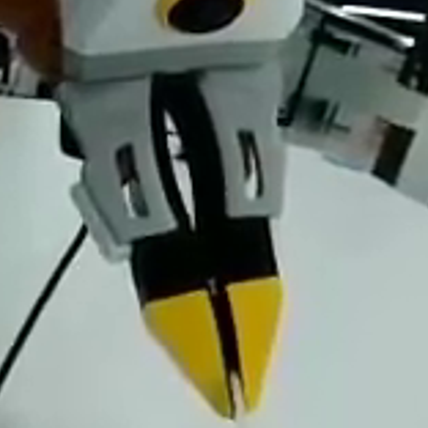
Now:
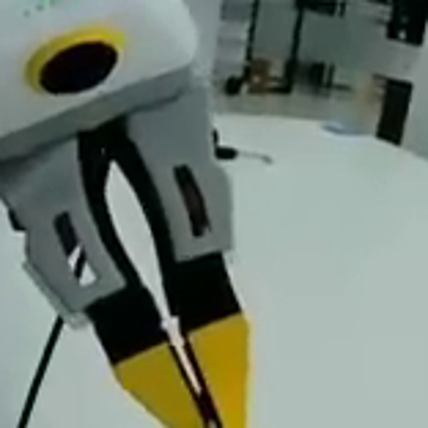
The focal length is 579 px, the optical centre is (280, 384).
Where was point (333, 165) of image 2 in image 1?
[332, 194]
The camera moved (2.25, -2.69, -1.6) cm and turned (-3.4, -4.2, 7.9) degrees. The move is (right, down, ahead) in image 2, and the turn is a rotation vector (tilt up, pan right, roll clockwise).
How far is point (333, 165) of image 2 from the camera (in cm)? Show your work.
Match in image 1: (332, 194)
Lens distortion: too large to triangulate
Depth by eye ≈ 122.6 cm
